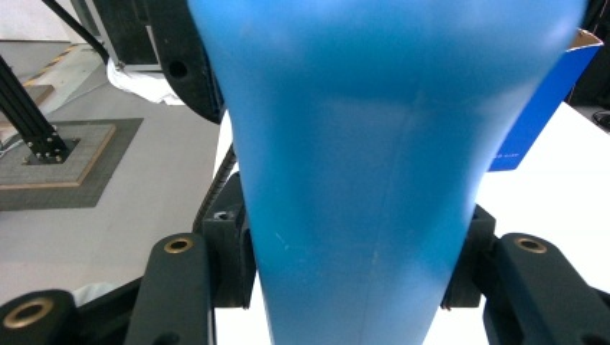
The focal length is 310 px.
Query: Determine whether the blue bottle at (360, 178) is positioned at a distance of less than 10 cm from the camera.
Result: Yep.
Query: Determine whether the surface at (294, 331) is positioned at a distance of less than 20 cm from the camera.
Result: Yep.
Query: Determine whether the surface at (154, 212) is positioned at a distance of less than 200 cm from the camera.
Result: Yep.
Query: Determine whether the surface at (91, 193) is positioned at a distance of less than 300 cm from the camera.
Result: Yep.
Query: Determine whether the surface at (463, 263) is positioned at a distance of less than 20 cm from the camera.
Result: Yep.
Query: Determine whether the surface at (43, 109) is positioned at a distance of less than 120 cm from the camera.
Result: Nope.
